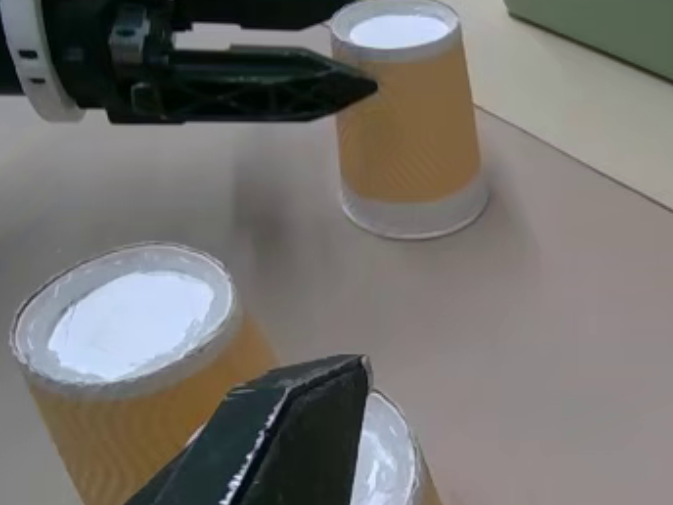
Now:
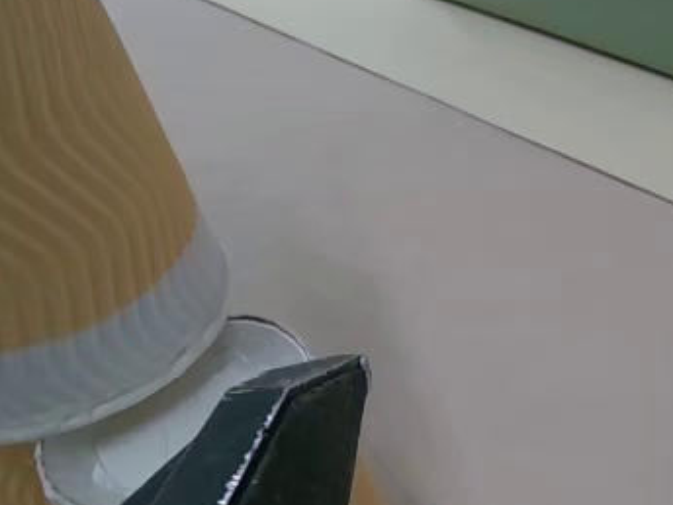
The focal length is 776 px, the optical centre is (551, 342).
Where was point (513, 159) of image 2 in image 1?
[600, 199]
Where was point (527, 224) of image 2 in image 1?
[610, 267]
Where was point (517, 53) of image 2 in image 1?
[610, 88]
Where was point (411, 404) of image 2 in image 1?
[489, 444]
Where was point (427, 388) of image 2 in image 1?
[505, 429]
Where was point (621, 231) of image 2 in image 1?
out of view
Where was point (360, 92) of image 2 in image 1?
hidden
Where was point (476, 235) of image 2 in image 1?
[560, 276]
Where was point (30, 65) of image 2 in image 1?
moved
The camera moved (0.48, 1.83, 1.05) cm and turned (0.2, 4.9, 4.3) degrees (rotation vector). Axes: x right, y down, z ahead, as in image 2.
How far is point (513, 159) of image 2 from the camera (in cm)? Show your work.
Same point in image 1: (600, 199)
Lens distortion: small
Without the rotation = (600, 199) rotated by (-0.2, -4.9, -4.3) degrees = (523, 201)
Shift in y = 201 - 159 = 42 px
Pixels from centre = 201 - 342 = -141 px
Depth = (focal length × move down - pixels from centre × move ahead) / shift = (776 × 1.83 - (-141) × 1.05) / 42 = (1420.08 - (-148.05)) / 42 = 1568.13 / 42 = 37.3 cm
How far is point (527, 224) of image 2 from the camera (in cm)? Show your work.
Same point in image 1: (610, 267)
Lens distortion: small
Without the rotation = (610, 267) rotated by (-0.2, -4.9, -4.3) degrees = (538, 268)
Shift in y = 268 - 224 = 44 px
Pixels from centre = 268 - 342 = -74 px
Depth = (focal length × move down - pixels from centre × move ahead) / shift = (776 × 1.83 - (-74) × 1.05) / 44 = (1420.08 - (-77.7)) / 44 = 1497.78 / 44 = 34.0 cm
